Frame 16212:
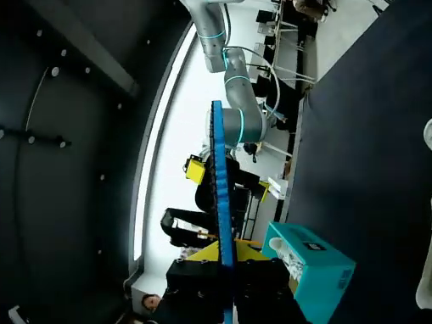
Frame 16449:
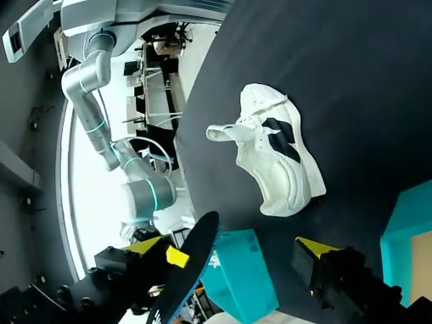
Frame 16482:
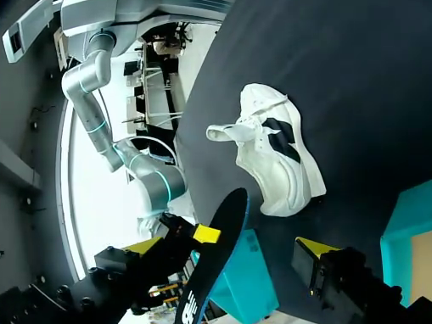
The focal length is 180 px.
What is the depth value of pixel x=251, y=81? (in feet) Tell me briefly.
1.4 ft or so.
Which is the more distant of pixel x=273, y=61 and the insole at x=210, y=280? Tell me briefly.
Pixel x=273, y=61, by depth.
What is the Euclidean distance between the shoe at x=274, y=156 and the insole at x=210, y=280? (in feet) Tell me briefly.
Roughly 0.7 ft.
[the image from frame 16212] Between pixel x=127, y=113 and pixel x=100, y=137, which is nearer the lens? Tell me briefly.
Pixel x=100, y=137 is nearer the lens.
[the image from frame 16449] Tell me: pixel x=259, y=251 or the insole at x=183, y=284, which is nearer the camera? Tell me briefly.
Going with the insole at x=183, y=284.
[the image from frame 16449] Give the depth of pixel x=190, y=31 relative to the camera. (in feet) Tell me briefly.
Around 9.0 ft.
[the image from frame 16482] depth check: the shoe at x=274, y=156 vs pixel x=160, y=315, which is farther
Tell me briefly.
Looks like pixel x=160, y=315.
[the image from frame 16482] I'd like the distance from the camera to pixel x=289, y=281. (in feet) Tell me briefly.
1.3 ft, roughly.
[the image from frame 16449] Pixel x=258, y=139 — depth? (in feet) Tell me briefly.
I'd estimate 1.0 ft.
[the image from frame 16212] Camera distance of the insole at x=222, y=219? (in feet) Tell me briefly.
Looks like 0.3 ft.
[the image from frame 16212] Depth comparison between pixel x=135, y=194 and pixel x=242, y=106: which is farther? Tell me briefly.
Pixel x=135, y=194 is deeper.
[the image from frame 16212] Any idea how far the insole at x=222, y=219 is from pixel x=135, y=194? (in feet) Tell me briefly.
It's about 10.6 ft.
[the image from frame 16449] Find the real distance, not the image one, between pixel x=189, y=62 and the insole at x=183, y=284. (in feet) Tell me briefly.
Around 11.3 ft, point to point.
